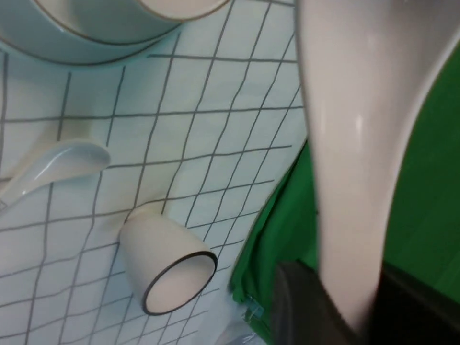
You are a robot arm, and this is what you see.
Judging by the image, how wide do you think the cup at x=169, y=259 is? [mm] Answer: roughly 91 mm
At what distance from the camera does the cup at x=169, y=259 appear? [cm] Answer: roughly 34.8 cm
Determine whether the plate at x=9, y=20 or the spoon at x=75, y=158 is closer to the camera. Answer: the plate
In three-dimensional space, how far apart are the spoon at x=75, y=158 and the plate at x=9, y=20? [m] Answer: roughly 0.108 m
